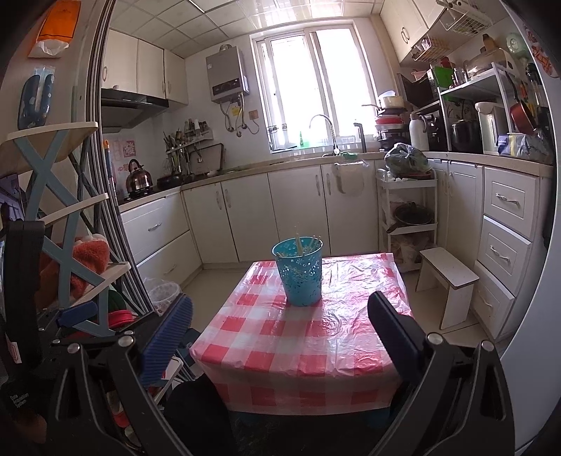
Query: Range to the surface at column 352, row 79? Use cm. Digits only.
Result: 160
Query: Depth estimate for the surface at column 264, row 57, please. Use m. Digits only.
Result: 1.66
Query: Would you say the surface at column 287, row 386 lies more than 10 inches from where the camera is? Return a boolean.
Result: True
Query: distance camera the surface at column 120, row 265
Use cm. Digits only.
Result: 39
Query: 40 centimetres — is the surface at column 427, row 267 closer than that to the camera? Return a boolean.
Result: False
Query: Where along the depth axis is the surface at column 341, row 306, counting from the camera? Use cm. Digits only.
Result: 54
